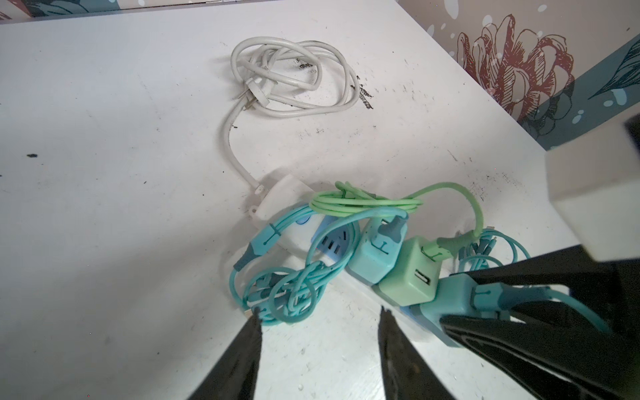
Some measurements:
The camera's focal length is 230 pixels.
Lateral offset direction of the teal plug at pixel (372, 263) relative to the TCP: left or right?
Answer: right
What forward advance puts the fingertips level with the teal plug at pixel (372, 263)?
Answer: 5.7cm
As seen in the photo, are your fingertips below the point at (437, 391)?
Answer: no
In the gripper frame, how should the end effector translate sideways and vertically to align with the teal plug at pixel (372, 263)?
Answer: right 3.8cm and down 2.0cm
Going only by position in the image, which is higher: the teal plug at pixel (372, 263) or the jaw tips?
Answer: the teal plug at pixel (372, 263)
